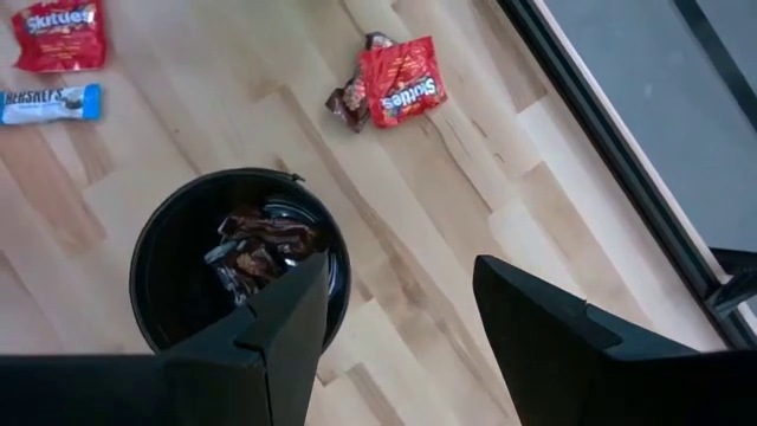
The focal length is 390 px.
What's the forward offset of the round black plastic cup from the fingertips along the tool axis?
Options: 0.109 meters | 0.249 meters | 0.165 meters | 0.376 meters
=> 0.165 meters
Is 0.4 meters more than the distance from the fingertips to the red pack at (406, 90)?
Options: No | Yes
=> Yes
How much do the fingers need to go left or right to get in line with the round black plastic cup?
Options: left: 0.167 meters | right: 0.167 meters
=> left: 0.167 meters
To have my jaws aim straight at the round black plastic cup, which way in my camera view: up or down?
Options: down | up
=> down
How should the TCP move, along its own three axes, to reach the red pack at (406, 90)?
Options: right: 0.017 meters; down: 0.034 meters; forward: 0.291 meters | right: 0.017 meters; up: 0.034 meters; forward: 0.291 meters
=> right: 0.017 meters; up: 0.034 meters; forward: 0.291 meters
